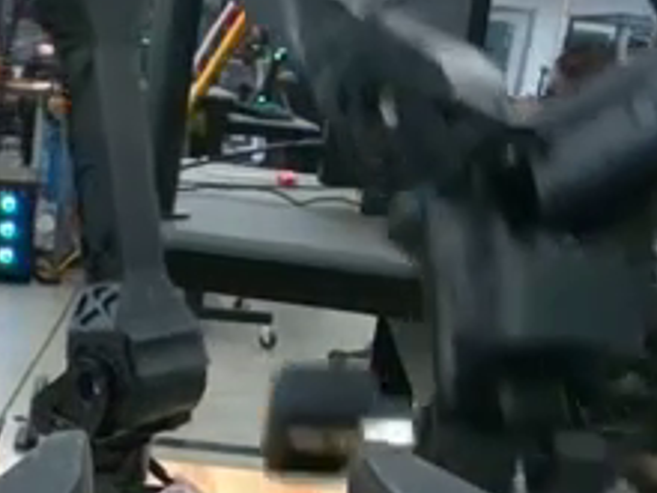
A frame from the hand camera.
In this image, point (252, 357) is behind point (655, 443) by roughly 2984 mm.
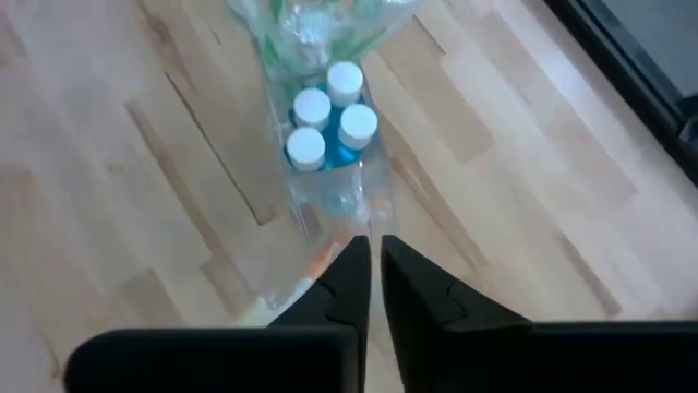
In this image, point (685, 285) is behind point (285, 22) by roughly 92 mm.
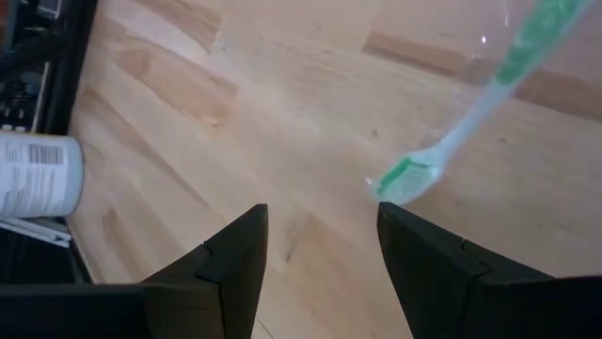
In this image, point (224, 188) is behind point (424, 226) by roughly 126 mm.
